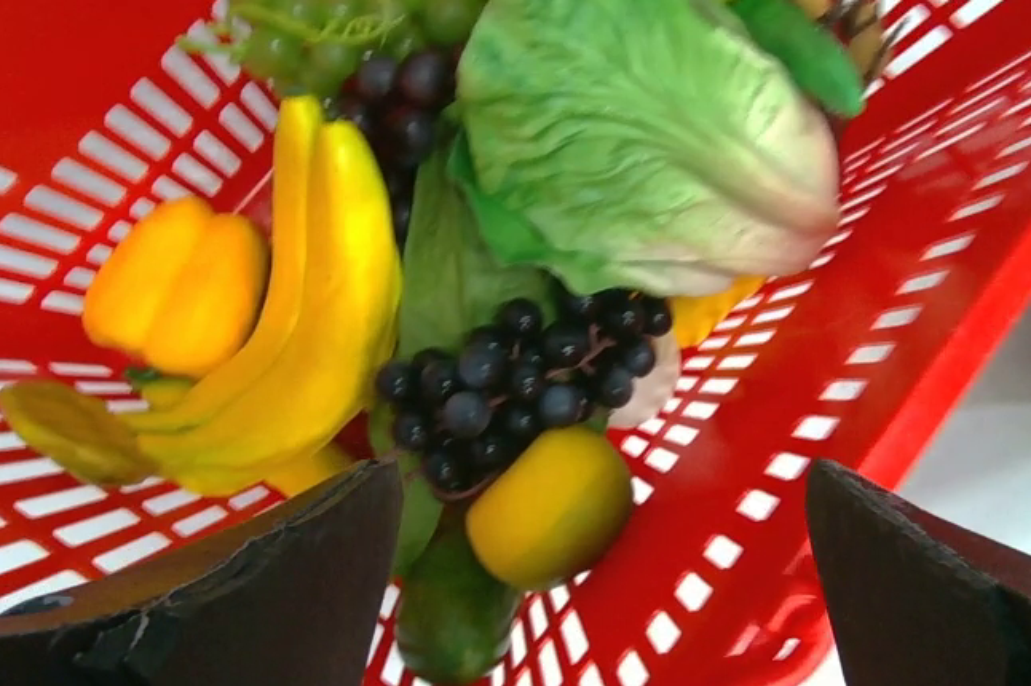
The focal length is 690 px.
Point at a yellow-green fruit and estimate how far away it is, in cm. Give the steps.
Location: (549, 508)
Opposite edges: (492, 573), (616, 451)
Apparent span = √((616 − 492)² + (573 − 451)²) = 174 px
Real span ≈ 7.1 cm
Depth = focal length × real span ÷ apparent span = 690 × 7.1 ÷ 174 = 28.2 cm
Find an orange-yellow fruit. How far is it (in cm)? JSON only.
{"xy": [179, 286], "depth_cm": 31.5}
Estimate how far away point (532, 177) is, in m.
0.257
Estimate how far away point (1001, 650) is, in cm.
7.4
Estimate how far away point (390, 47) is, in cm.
28.7
